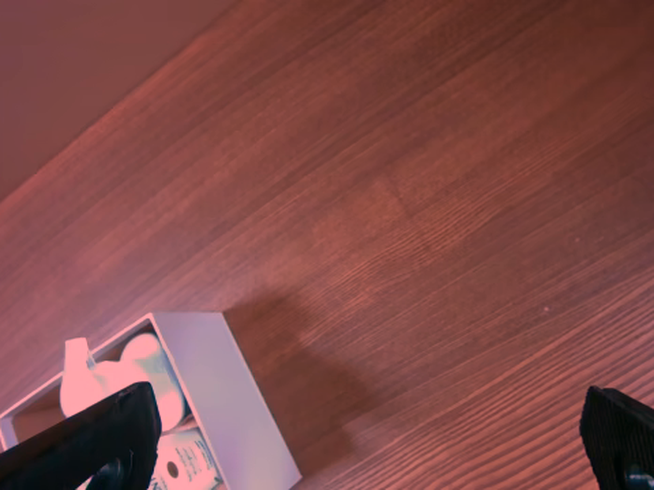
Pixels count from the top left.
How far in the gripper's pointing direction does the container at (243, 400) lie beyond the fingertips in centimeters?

approximately 23.9 centimeters

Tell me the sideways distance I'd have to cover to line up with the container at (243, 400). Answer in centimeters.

left 13.0 centimeters

